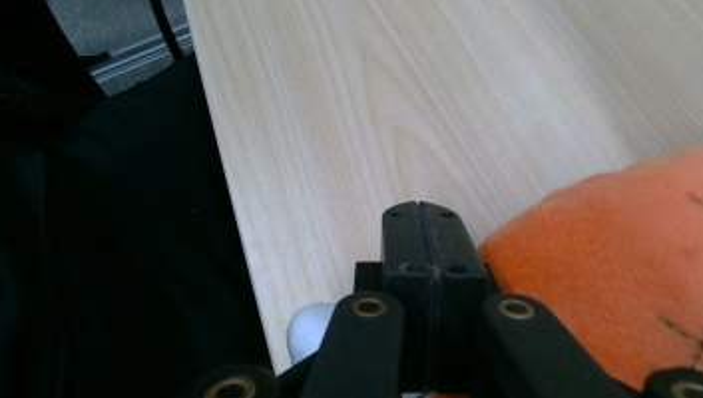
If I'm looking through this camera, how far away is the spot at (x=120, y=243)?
25.9 cm
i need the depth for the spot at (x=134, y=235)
26.2 cm
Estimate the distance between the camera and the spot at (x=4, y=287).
20.1 cm
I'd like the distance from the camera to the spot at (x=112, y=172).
27.5 cm
